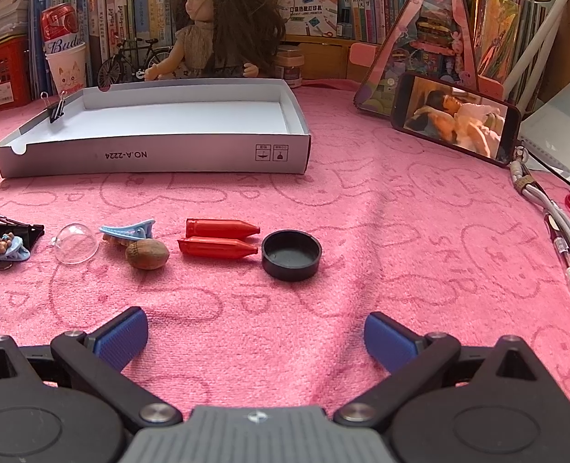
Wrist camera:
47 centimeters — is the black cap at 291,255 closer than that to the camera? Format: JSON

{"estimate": true}

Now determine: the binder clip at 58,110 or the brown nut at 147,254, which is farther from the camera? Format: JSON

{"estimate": "binder clip"}

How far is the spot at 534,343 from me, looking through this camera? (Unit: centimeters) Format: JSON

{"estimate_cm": 15.2}

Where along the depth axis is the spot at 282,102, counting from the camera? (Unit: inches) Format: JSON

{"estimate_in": 17.0}

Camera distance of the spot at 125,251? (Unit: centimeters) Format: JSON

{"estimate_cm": 19.3}

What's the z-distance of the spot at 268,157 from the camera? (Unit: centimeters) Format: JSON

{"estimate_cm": 27.4}

